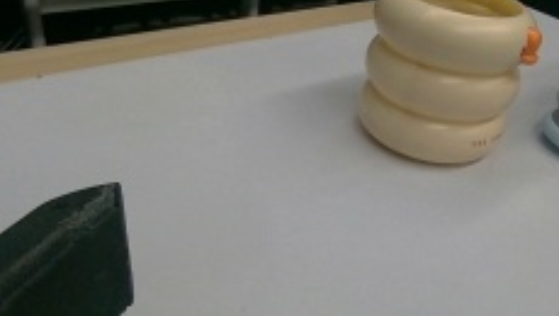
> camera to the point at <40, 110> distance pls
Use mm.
Approximately 362 mm.
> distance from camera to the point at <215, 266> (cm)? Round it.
Approximately 26 cm.
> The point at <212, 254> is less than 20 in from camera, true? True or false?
True.
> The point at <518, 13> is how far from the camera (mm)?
Approximately 320 mm.
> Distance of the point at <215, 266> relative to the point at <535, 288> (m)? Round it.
Approximately 0.16 m.
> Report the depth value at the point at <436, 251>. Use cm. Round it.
Approximately 28 cm.
